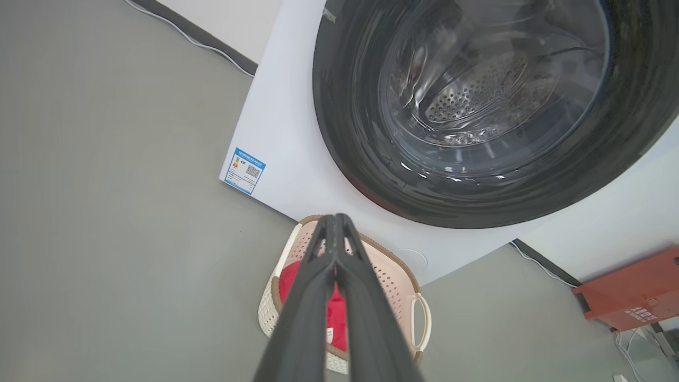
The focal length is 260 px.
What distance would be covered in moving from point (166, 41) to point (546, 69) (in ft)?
3.544

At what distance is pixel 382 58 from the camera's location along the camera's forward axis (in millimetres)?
401

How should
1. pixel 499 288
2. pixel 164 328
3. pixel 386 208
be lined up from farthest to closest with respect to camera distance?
1. pixel 499 288
2. pixel 386 208
3. pixel 164 328

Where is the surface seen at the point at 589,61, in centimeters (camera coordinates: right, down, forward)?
(36.4, -20.1, 35.6)

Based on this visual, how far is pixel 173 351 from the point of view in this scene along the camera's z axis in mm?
396

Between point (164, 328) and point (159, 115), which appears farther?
point (159, 115)

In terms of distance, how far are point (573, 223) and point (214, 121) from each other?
1.535 metres

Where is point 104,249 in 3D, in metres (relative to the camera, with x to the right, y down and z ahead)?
(-0.395, 0.084, 0.425)

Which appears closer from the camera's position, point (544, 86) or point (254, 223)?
point (544, 86)

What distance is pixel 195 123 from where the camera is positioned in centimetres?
71.5

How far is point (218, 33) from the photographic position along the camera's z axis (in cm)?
95.6

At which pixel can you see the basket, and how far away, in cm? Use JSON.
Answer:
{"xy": [395, 272], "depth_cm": 63.6}

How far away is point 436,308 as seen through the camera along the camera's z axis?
793 mm

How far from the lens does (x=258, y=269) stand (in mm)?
564

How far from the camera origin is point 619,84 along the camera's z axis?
0.348m

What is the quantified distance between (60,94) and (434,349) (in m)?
1.109

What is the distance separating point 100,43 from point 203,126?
38.7cm

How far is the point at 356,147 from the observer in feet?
1.602

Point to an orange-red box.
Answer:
(632, 288)
